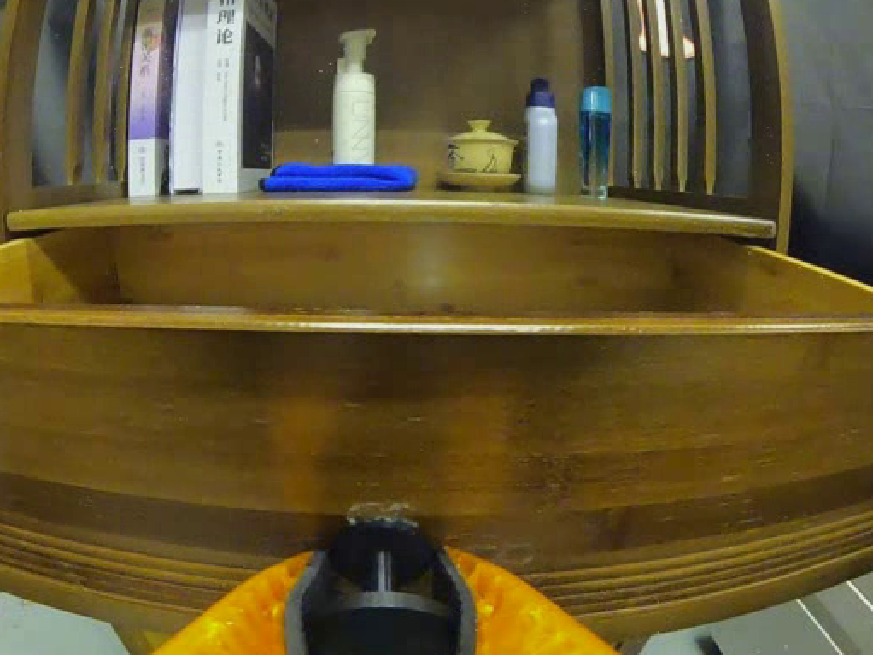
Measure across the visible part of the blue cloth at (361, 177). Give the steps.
True size ≈ 13.8 cm
Edge pixels: (269, 177), (415, 177)
Size in pixels = 415 − 269 = 146 px
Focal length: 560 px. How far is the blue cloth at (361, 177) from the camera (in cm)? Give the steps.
Distance = focal length × true size / size in pixels = 560 × 13.8 / 146 = 52.9 cm
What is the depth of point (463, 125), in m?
0.633
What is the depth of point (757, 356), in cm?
13.1
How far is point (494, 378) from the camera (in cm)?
13.4
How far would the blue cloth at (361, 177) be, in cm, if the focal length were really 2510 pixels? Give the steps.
Distance = focal length × true size / size in pixels = 2510 × 13.8 / 146 = 237.2 cm
